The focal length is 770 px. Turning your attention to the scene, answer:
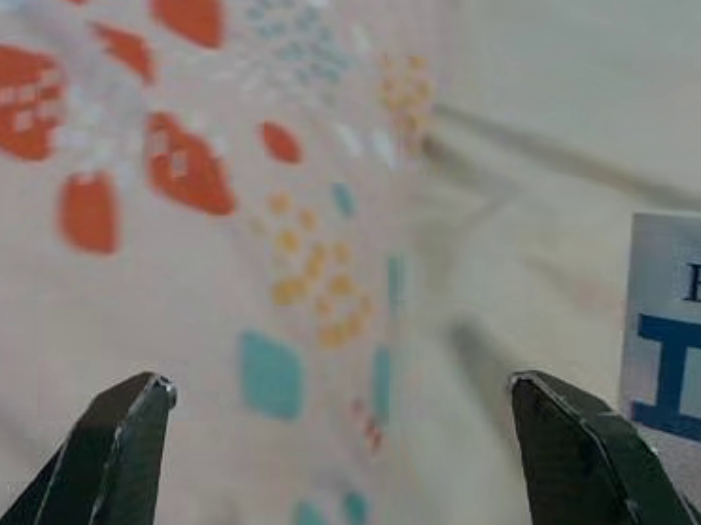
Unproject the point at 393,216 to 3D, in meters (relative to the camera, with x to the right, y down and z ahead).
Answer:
(0.019, -0.020, 0.346)

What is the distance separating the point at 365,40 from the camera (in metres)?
0.370

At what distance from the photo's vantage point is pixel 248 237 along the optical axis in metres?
0.258

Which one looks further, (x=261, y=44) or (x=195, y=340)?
(x=261, y=44)

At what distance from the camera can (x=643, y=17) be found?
50.1cm

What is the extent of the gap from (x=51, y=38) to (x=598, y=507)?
0.752 ft

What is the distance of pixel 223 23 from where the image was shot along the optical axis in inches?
11.80

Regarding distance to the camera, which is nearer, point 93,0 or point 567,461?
point 567,461

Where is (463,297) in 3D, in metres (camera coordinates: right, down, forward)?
(0.053, 0.017, 0.371)

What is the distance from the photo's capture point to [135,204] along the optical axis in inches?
9.30

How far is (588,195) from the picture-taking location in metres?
0.413

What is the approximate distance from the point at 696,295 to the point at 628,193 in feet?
0.605

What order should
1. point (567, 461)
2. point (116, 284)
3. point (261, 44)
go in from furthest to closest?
point (261, 44) > point (116, 284) > point (567, 461)

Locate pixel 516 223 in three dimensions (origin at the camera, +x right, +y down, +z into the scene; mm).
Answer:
(83, -19, 400)

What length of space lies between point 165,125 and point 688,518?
0.212 metres

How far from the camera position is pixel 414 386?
34.1 centimetres

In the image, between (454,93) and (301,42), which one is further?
(454,93)

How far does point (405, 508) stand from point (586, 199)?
0.192 metres

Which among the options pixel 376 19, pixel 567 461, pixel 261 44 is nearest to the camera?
pixel 567 461

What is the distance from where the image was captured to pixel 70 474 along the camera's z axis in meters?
0.082

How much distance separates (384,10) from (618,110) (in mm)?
150

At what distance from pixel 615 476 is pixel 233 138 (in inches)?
8.28

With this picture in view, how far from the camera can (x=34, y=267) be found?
0.209 meters
